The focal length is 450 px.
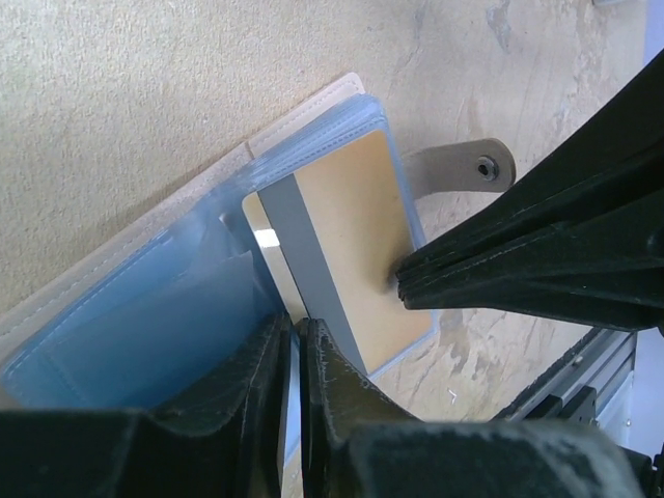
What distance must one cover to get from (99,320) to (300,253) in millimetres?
61

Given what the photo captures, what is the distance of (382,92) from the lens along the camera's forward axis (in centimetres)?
18.8

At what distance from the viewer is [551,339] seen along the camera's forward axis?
0.37 m

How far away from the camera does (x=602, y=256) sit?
109 mm

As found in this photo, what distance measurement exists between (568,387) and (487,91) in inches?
11.75

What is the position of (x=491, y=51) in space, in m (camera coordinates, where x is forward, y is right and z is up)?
(0.251, 0.088, 0.110)

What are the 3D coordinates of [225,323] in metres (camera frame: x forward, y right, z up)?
(0.131, -0.031, -0.022)

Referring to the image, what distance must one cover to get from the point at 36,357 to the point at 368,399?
3.03 inches

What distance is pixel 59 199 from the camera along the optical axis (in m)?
0.10

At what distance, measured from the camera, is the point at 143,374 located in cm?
11.6

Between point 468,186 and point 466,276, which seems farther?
point 468,186

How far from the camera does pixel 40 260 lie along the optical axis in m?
0.10

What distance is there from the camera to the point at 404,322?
0.593ft

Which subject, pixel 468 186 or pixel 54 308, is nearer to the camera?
pixel 54 308

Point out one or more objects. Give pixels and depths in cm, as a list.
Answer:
- tan card (360, 239): 15.8 cm
- table (80, 104): 10.6 cm
- card holder (121, 312): 11.1 cm

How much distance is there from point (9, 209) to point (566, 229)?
0.441 ft

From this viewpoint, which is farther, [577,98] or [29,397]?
[577,98]

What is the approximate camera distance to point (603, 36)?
393mm
